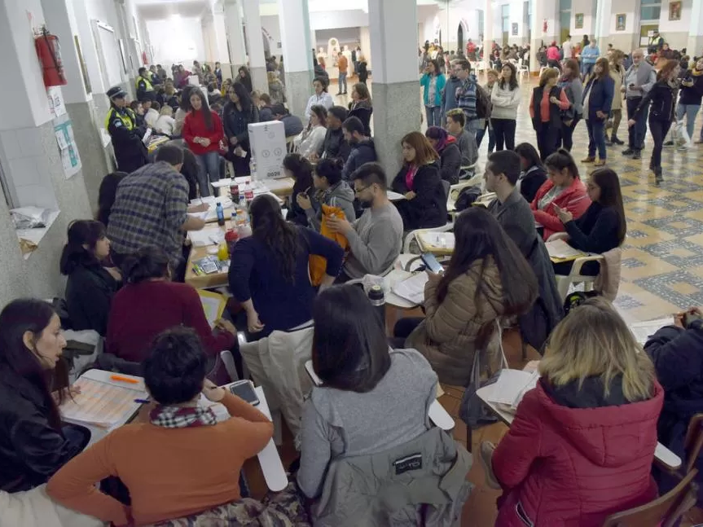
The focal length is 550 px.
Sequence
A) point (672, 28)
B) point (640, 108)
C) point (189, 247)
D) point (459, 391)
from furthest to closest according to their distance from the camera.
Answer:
point (672, 28)
point (640, 108)
point (189, 247)
point (459, 391)

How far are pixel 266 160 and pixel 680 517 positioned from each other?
4874 mm

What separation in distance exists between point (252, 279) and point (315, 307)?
49.4 inches

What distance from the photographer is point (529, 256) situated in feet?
11.1

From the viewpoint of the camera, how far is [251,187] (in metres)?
5.49

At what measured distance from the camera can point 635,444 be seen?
5.66 ft

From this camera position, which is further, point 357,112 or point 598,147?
point 598,147

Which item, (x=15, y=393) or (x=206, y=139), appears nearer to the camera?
(x=15, y=393)

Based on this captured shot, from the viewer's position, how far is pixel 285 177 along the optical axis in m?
6.05

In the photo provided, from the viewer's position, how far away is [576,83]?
784cm

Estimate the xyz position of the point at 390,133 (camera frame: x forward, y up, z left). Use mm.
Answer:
(5810, 1367, -413)

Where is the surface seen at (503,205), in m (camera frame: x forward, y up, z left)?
(3.62, 0.38, -0.99)

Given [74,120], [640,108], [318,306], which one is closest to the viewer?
[318,306]

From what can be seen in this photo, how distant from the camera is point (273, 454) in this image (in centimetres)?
202

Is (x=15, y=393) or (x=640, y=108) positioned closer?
(x=15, y=393)

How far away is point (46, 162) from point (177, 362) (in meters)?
3.10

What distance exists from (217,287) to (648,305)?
132 inches

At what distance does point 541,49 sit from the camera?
2044 cm

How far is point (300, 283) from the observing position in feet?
10.1

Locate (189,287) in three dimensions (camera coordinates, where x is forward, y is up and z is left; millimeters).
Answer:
(2757, -119, 815)

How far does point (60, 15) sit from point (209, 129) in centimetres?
202

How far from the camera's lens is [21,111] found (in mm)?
3943

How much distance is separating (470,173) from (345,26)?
22.0 meters
